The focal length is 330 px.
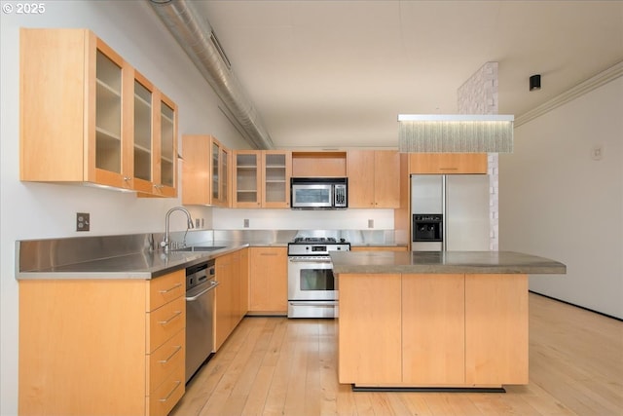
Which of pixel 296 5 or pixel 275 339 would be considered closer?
pixel 296 5

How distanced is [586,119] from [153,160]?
16.7 ft

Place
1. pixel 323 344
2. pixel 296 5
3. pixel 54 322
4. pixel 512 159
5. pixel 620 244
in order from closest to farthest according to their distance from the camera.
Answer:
pixel 54 322, pixel 296 5, pixel 323 344, pixel 620 244, pixel 512 159

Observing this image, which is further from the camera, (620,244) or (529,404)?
(620,244)

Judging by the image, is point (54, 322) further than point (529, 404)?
No

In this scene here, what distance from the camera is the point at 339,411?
202 centimetres

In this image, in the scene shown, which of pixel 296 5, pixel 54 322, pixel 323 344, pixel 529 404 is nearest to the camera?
pixel 54 322

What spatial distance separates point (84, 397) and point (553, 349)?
11.8 feet

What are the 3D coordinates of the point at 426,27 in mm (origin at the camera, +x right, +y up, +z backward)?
(1017, 1588, -2906)

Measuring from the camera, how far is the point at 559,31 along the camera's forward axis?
119 inches

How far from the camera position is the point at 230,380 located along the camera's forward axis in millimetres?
2408

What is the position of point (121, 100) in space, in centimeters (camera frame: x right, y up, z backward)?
(-106, 60, -184)

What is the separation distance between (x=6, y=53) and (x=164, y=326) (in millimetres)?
1527

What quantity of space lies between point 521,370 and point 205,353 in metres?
2.26

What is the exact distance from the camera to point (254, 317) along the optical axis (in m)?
4.08

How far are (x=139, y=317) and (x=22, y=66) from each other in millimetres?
1333

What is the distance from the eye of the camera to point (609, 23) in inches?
115

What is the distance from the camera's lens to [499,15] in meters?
2.74

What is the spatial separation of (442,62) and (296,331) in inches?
129

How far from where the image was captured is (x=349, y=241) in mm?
4684

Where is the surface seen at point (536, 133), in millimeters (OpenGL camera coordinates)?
(3503, 1150, -5125)

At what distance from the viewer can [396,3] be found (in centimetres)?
260

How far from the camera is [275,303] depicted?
4.06m
